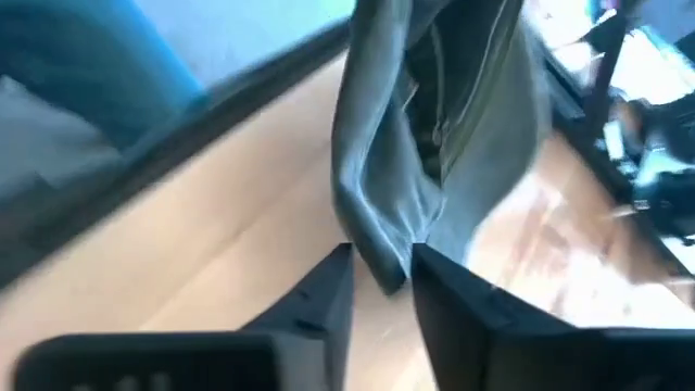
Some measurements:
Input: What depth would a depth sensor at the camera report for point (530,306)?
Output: Maybe 6.7 cm.
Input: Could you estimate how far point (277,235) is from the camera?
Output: 21.4 cm or so.
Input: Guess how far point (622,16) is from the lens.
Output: Roughly 28.7 cm.
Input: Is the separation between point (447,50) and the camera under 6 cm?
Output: No.
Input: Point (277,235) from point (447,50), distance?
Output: roughly 13.9 cm
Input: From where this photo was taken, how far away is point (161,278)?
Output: 18.1 cm or so.
